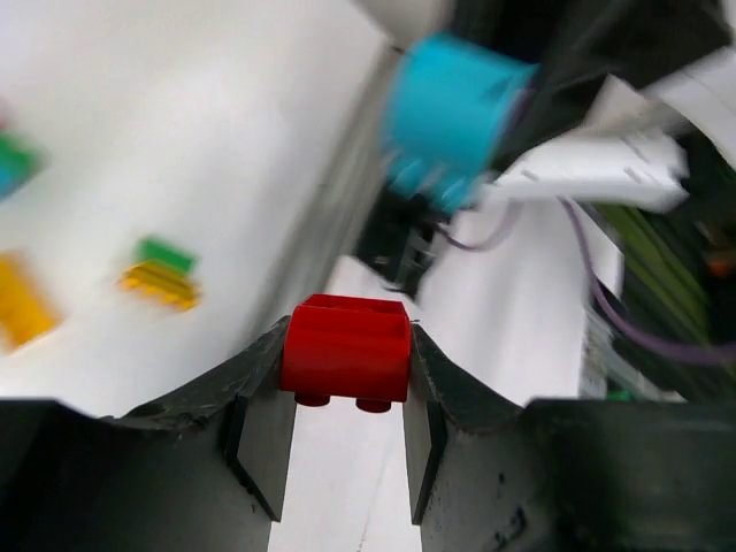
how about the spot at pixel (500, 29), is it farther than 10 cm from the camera yes
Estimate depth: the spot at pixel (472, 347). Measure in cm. 63.1 cm
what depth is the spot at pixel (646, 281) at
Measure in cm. 299.3 cm
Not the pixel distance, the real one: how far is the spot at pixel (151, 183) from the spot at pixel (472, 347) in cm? 44.7 cm
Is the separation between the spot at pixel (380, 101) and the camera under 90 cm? yes
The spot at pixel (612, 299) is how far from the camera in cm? 88.7 cm
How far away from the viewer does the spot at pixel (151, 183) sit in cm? 41.6 cm
